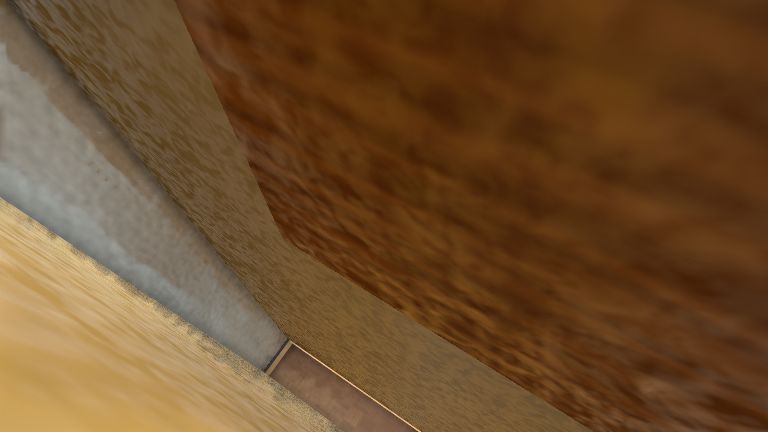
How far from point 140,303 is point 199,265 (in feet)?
2.150

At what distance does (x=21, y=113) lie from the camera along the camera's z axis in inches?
24.18

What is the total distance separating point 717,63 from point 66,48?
0.708 m

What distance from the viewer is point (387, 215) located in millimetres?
397

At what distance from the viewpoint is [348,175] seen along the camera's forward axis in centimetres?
37.9

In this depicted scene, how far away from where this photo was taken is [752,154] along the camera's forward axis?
16.8 centimetres

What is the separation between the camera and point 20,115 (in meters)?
0.614

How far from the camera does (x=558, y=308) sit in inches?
13.78

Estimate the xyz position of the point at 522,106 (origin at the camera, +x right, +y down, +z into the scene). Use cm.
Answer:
(7.2, -5.7, 21.3)

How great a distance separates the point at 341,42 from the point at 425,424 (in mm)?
1675

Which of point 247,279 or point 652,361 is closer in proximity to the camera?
point 652,361

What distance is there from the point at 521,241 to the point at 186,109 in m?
0.404

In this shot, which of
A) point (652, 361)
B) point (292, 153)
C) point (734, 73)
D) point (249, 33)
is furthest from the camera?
point (292, 153)

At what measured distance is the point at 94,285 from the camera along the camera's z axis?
1.206 feet

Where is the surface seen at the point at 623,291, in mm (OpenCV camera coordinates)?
(166, 52, 283)

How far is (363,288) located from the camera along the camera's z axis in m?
0.638

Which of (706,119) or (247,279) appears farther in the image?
(247,279)

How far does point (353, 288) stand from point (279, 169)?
280 millimetres

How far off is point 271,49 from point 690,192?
0.273m

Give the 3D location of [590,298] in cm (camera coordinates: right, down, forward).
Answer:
(15.8, 6.3, 31.2)

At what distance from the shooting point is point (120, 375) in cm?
14.3

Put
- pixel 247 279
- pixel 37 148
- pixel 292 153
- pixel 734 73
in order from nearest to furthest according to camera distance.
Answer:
pixel 734 73 → pixel 292 153 → pixel 37 148 → pixel 247 279

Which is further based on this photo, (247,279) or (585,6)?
(247,279)
